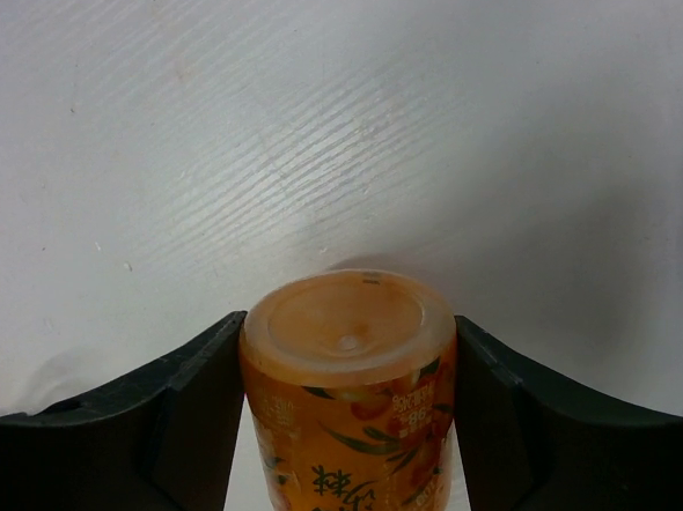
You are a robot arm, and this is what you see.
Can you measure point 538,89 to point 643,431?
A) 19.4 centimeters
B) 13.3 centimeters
B
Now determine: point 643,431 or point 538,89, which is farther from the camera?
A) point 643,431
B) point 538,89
B
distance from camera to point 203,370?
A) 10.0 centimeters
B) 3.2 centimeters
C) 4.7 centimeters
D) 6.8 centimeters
A
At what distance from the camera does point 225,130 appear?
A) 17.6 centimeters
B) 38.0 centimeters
A
